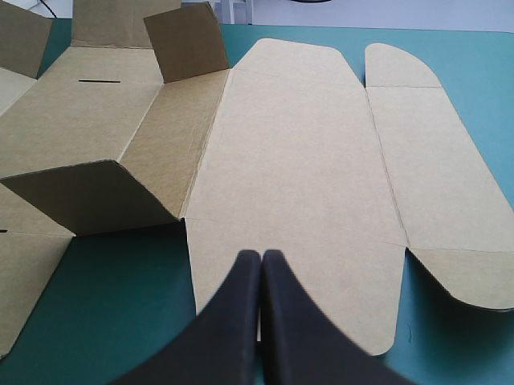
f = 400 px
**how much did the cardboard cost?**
can't tell from the photo

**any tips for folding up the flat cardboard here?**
fold the flaps gently along the existing creases so the cardboard doesn't bend or tear elsewhere.

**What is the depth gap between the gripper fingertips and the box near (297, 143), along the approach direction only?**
287 mm.

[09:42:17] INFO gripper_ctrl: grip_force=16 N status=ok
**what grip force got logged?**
16 N

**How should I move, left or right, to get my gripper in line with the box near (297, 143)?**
Right.

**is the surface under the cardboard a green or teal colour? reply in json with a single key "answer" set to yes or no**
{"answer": "yes"}

